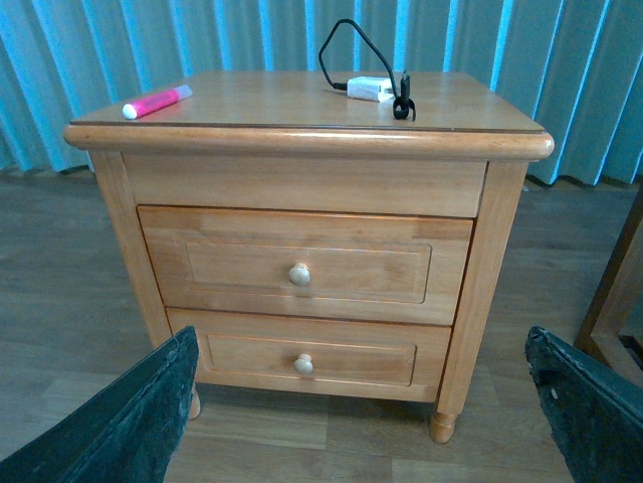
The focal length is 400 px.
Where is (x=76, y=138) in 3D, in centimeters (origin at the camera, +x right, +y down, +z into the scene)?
(-24.8, -10.9, 40.1)

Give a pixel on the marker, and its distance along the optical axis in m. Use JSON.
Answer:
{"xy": [156, 102], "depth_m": 0.445}

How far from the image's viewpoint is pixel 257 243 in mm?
456

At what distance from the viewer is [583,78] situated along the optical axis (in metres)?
1.241

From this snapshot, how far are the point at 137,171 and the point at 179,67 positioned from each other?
1088 mm

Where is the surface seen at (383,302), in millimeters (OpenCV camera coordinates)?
(73, 67, 480)

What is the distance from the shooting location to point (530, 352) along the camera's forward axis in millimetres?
99

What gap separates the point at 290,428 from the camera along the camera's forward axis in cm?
65.2

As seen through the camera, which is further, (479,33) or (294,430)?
(479,33)

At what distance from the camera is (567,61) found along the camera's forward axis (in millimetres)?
1253

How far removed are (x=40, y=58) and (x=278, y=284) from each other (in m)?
1.450

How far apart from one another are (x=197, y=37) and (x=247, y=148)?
112.5 cm

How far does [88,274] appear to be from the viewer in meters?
1.021

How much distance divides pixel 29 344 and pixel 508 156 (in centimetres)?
94.4

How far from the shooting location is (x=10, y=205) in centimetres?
137.1

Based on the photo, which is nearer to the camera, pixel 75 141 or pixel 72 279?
pixel 75 141

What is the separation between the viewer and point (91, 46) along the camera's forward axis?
4.366 feet

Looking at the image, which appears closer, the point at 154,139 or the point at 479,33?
the point at 154,139
